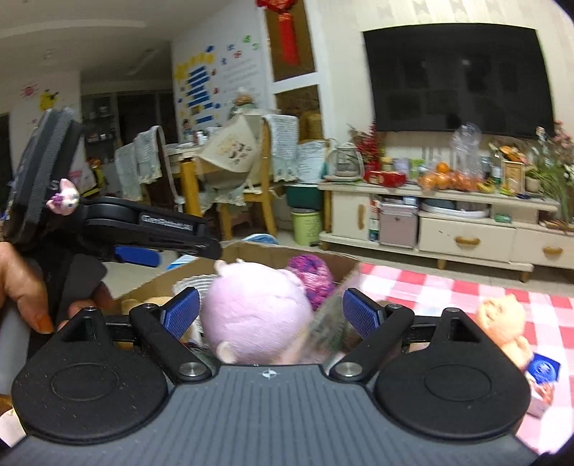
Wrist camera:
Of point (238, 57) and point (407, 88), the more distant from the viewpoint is point (238, 57).
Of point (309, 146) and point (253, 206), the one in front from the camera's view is point (309, 146).
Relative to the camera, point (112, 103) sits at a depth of 10.7 ft.
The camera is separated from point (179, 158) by 5.3 ft.
